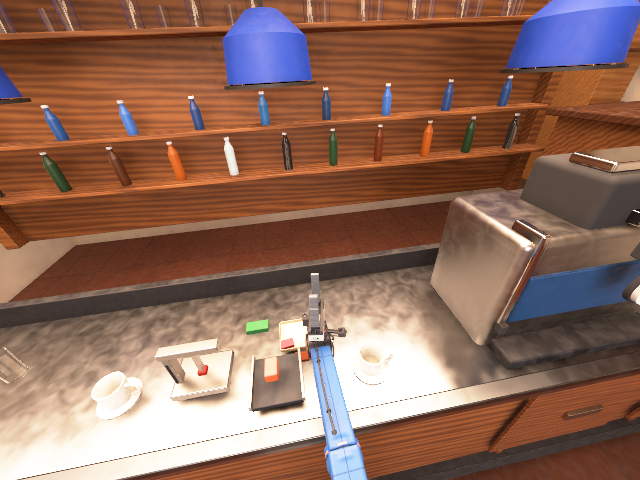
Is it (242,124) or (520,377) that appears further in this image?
(242,124)

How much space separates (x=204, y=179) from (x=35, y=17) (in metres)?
1.277

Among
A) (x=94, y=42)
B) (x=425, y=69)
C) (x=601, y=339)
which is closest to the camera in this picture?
(x=601, y=339)

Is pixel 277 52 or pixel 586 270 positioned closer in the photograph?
pixel 586 270

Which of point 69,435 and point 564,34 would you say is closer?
point 69,435

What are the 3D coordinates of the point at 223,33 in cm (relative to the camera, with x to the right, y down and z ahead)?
(-60.0, -128.3, 154.6)

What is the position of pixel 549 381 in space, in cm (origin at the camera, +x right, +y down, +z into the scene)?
(71.7, 44.2, 77.8)

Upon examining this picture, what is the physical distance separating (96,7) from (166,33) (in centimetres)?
50.8

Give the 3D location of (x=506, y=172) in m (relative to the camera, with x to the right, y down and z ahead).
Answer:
(1.950, -0.706, 2.601)

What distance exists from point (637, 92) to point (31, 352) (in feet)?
15.000

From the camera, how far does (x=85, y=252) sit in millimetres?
3588

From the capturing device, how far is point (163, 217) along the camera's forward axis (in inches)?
90.10

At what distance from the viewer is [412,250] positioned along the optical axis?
1.249m

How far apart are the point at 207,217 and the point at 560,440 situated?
292.3cm

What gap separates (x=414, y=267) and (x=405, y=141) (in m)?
1.447

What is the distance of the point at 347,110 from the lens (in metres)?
2.054

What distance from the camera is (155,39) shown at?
1.639 m

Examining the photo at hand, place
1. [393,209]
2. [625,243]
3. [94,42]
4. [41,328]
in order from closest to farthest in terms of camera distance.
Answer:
1. [625,243]
2. [41,328]
3. [94,42]
4. [393,209]

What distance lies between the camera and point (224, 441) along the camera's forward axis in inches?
27.11

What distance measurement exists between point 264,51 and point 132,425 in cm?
145.9

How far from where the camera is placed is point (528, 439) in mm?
1256

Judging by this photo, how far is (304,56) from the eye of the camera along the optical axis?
1.187 metres

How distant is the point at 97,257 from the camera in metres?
3.466
